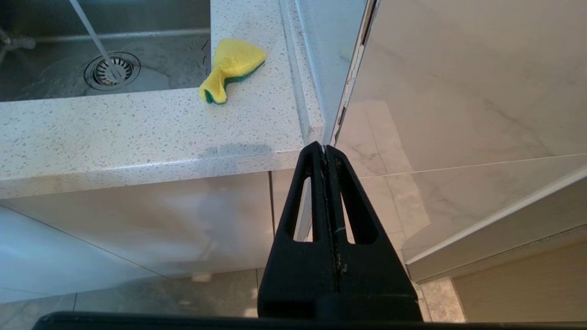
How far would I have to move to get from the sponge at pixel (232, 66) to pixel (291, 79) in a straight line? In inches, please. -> roughly 2.9 inches
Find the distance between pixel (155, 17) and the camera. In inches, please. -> roughly 26.7 inches
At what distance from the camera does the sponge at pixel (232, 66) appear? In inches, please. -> roughly 13.4 inches
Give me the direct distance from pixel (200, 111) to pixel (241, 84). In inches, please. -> roughly 2.3 inches
